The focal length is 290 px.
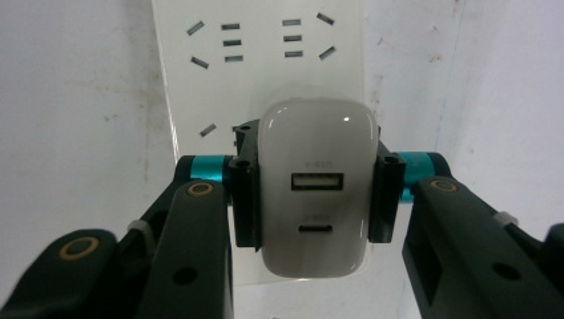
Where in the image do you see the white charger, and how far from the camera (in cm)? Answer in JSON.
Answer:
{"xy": [314, 193], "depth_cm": 9.0}

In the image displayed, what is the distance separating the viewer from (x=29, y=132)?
0.493 feet

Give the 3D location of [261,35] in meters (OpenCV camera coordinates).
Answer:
(-0.008, -0.052, 0.120)

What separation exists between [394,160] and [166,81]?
0.095 m

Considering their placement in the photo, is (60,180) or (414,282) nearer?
(414,282)

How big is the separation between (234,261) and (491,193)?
0.153 meters

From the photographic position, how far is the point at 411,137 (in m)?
0.161

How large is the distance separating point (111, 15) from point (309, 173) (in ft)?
0.432

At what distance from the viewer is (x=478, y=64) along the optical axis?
0.156 m

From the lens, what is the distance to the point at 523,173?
169 mm

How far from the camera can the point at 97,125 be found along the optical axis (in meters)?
0.151

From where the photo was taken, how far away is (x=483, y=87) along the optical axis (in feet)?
0.520

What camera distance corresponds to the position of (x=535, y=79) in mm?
159

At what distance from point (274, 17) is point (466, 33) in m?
0.107

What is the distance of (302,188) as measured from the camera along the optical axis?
8.9 centimetres

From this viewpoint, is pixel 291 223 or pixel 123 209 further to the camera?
pixel 123 209

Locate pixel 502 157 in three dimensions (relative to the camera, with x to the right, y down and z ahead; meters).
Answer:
(0.128, -0.001, 0.166)

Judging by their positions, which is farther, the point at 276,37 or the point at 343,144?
the point at 276,37
